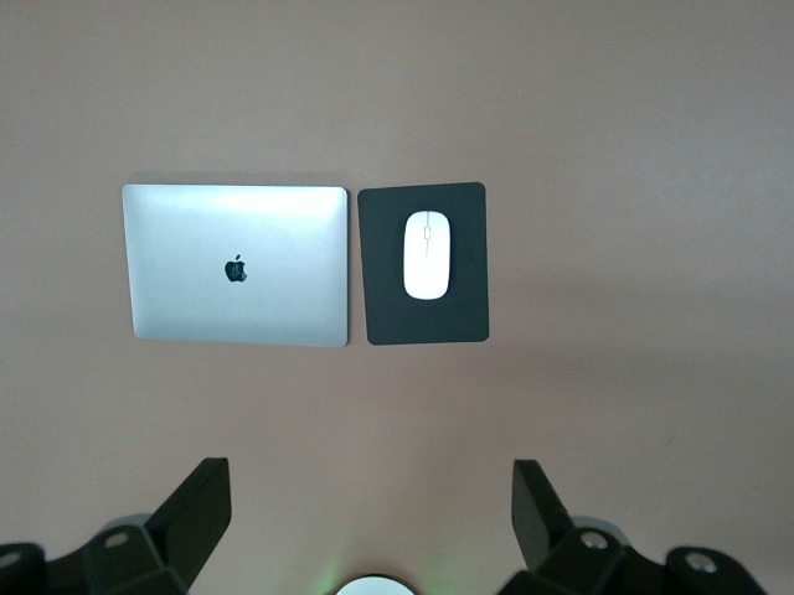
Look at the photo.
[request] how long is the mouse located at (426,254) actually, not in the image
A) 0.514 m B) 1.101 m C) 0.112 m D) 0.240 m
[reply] C
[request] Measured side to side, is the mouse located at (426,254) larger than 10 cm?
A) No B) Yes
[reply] A
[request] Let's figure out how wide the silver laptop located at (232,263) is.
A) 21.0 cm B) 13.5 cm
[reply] A
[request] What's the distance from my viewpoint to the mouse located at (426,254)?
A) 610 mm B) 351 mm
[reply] A
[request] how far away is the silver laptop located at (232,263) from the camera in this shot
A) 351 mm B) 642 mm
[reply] B
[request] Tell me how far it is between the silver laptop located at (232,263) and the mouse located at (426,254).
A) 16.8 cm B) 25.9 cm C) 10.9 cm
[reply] B
